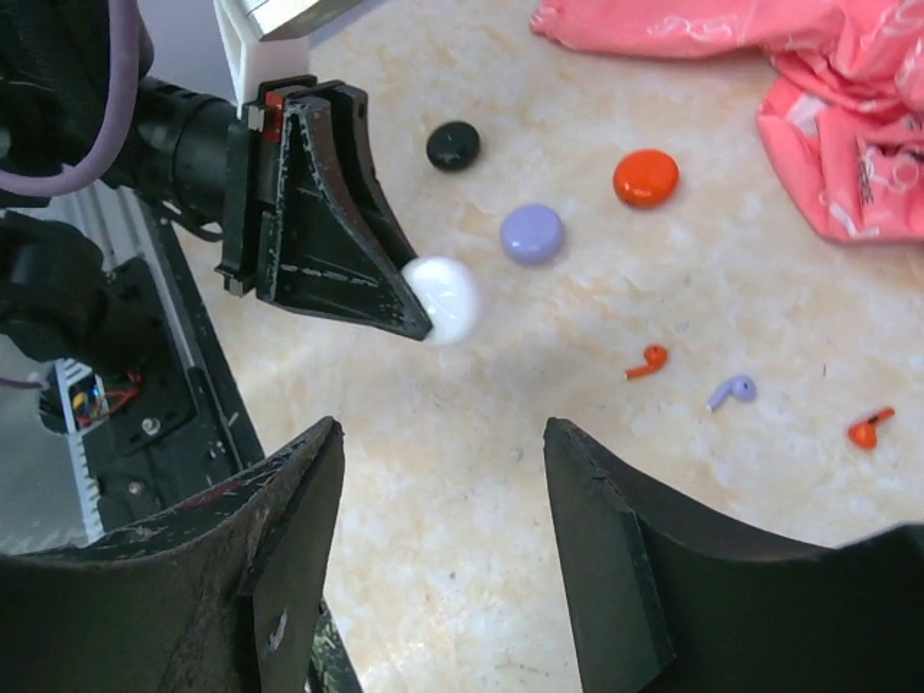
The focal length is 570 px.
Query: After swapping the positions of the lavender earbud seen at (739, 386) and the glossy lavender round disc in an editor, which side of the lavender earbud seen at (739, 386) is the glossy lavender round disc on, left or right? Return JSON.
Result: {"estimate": "right"}
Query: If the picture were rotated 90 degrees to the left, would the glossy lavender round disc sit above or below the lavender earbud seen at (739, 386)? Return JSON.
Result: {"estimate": "below"}
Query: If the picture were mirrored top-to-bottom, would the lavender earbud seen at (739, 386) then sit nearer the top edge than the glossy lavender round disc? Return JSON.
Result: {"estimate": "yes"}
